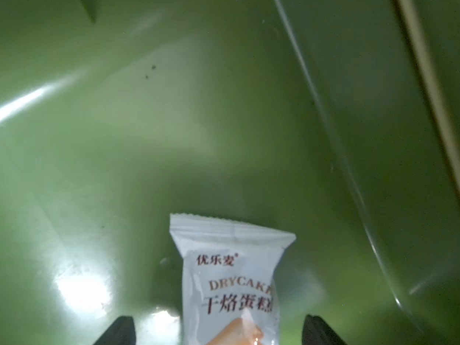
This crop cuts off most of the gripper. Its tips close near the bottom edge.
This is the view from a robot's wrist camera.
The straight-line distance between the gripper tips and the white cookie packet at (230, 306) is 0.9 centimeters.
